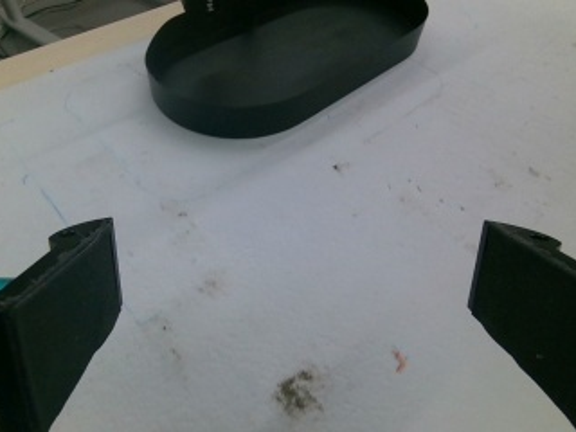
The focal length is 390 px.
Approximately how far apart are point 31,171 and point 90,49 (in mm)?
192

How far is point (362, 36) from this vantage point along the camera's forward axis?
1.332ft

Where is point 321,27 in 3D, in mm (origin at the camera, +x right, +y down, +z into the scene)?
(34, -197, 412)

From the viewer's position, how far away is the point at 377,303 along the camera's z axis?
22.5cm

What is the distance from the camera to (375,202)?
0.272 m

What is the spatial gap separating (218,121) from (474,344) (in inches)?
8.46

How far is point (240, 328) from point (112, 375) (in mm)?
68

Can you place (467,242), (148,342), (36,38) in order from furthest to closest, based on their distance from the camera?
(36,38) → (467,242) → (148,342)

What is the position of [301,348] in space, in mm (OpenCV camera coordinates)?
(7, 69, 206)

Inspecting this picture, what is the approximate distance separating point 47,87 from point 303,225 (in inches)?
10.07

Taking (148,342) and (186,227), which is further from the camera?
(186,227)

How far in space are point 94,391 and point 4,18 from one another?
186.7 cm

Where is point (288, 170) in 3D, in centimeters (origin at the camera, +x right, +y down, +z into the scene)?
(0.0, -3.3, 28.3)

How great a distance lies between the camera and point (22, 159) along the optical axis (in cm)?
26.8

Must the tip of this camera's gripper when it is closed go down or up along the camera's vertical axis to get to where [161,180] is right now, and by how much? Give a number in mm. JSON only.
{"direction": "up", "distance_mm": 32}

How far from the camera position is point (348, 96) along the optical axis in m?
0.343

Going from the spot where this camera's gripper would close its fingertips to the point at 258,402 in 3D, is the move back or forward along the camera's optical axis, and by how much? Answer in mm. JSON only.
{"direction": "forward", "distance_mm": 74}

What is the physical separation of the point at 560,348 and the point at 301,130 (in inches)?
10.06

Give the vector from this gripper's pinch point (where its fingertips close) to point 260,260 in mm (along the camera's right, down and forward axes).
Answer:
(-17, 19, 122)

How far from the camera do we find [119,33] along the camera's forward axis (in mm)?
413

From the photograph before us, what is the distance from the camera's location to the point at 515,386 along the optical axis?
0.204m

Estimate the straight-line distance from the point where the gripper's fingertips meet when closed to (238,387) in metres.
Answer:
0.111

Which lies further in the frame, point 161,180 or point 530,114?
point 530,114

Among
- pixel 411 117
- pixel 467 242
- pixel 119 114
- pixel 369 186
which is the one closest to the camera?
pixel 467 242

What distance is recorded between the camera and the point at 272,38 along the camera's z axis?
15.37 inches

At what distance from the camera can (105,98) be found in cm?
31.7

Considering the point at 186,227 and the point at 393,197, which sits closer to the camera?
the point at 186,227
